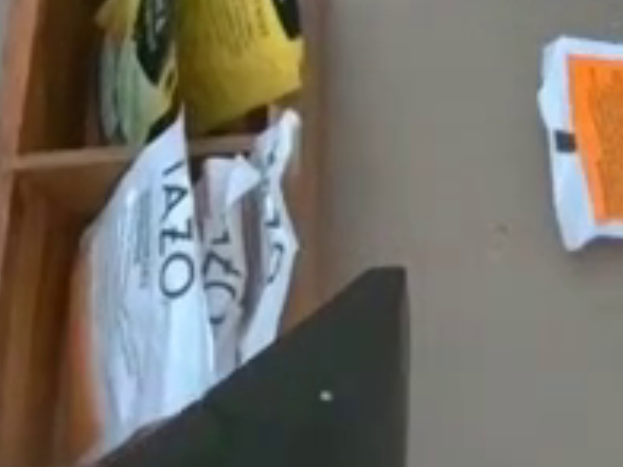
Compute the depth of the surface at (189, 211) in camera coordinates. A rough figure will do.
23 cm.

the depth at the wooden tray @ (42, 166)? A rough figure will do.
26 cm.

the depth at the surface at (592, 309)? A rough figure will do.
28 cm.

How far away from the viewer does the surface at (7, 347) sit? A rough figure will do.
25 cm.

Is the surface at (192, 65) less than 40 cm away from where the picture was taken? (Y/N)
Y.

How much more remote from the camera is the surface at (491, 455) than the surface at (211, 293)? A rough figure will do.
4 cm.

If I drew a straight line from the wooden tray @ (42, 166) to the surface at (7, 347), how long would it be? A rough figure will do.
4 cm.

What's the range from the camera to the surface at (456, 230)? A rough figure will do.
29 cm.

